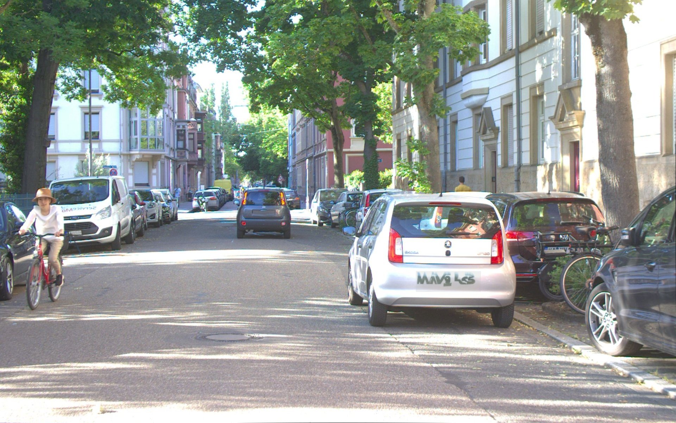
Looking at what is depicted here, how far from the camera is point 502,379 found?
32.7 feet

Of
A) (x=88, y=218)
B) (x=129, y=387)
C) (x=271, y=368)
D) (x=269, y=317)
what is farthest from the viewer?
(x=88, y=218)

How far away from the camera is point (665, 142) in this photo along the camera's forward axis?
21.3 metres

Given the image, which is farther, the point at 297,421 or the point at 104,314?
the point at 104,314

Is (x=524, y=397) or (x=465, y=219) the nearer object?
(x=524, y=397)

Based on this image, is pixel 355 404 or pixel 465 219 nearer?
pixel 355 404

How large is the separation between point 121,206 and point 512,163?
433 inches

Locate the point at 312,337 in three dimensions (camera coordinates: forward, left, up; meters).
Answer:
(12.42, 0.23, -1.33)

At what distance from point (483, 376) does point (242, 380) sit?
203 cm

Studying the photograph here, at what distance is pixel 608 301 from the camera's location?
11.2 meters

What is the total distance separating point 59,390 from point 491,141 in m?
30.1

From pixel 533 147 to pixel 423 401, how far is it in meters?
23.3

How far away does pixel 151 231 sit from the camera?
3957 centimetres

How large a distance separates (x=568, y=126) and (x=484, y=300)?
1504 centimetres

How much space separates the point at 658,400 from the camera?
9076mm

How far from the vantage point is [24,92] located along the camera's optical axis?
188ft

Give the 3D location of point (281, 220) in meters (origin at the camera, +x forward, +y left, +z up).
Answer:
(35.25, 1.58, -0.38)

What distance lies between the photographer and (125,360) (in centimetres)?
1080

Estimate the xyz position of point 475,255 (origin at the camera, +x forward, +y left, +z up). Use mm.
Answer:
(13133, -1523, -521)

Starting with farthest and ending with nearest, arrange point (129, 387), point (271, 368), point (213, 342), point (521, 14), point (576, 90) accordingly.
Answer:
point (521, 14)
point (576, 90)
point (213, 342)
point (271, 368)
point (129, 387)

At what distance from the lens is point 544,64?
98.9ft

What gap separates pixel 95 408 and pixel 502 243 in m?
6.00

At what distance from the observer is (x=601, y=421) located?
26.9 feet
